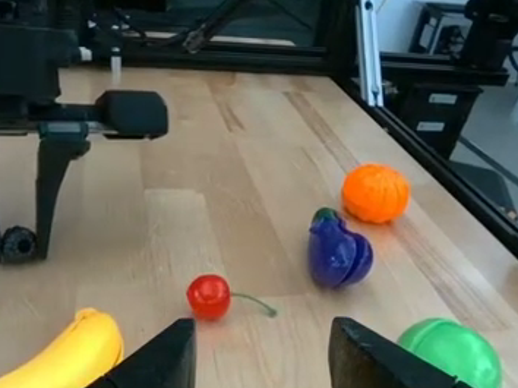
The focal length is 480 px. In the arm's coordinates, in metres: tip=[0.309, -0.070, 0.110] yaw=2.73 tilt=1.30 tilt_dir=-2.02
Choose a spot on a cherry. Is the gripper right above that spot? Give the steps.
Cherry: pixel (209, 295)
Spot straight below the gripper: below the image
Gap right in the image ≈ -0.005 m
Gap up in the image ≈ 0.124 m
Image right, in the arm's axes = (cos(yaw), sin(yaw)) = (cos(2.73), sin(2.73)) = (-0.916, 0.400)
Image up, in the arm's axes = (-sin(yaw), cos(yaw)) = (-0.400, -0.916)
Move = gap right × image right + gap up × image up = -0.005 × (-0.916, 0.400) + 0.124 × (-0.400, -0.916) = (-0.045, -0.116) m
Target = tip + move = (0.309, -0.070) + (-0.045, -0.116) = (0.264, -0.186) m
Length of the move = √((-0.045)² + (-0.116)²) = 0.124 m
Lined up (within 0.02 m)? 0.124 ≥ 0.02, so no
